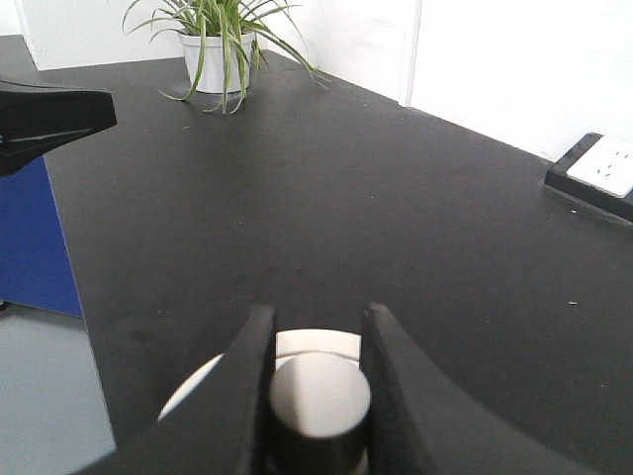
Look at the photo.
- Find the real distance, not the image one, between the spot at 211,354 and the spot at 304,431.
A: 10.9 cm B: 36.8 cm C: 20.1 cm D: 6.0 cm
- B
- What is the depth value of the spot at 414,241?
A: 60.2 cm B: 28.2 cm
- A
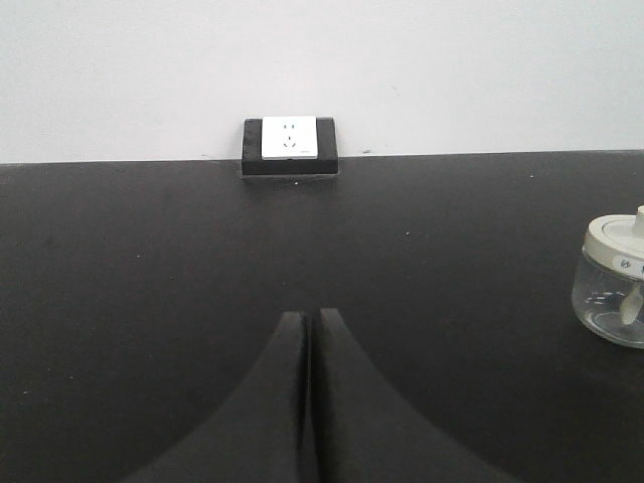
- Find the real distance, not the image one, between the spot at 63,329 and the spot at 301,165.
A: 169.4 cm B: 67.4 cm C: 42.5 cm D: 106.8 cm
- C
- What is the depth value of the spot at 524,427?
A: 15.5 cm B: 61.7 cm C: 7.7 cm D: 30.9 cm
- D
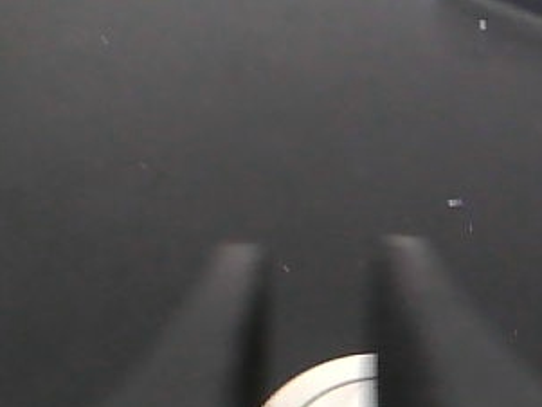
- Find the real distance, not the image one, between the spot at 470,193 and the spot at 391,208.
A: 1.2 cm B: 4.5 cm C: 0.6 cm D: 2.3 cm
- B
- What is the depth value of the spot at 128,189?
A: 24.6 cm B: 49.0 cm C: 12.3 cm D: 6.2 cm
- B
